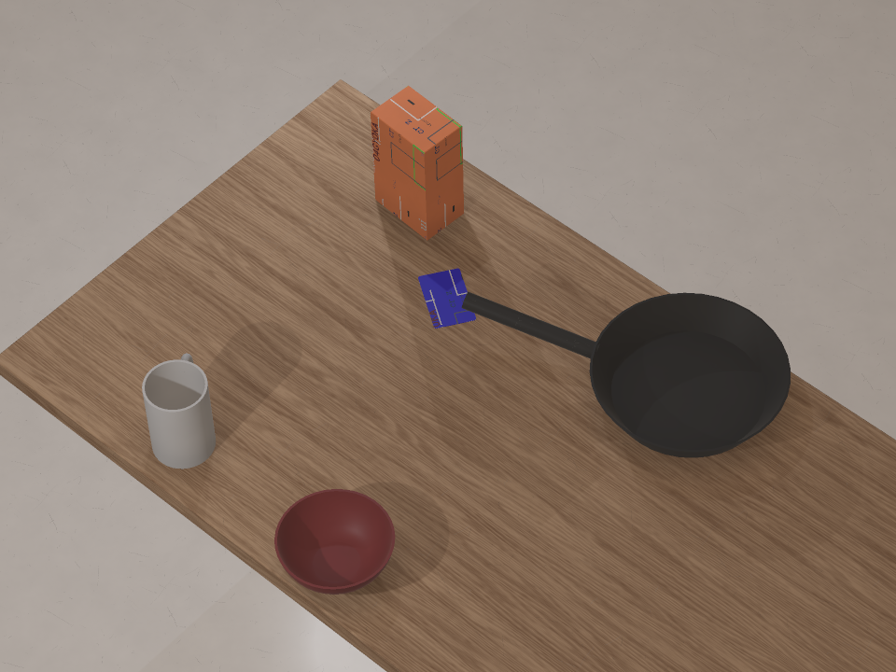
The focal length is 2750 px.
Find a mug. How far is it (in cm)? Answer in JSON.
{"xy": [179, 413], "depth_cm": 317.2}
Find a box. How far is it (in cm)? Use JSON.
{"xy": [417, 162], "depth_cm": 336.8}
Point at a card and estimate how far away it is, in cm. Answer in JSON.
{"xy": [445, 298], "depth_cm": 341.1}
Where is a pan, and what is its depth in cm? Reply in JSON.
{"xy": [676, 370], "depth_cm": 333.1}
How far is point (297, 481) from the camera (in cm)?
324.4
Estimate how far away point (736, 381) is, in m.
3.32
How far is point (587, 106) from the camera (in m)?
4.65
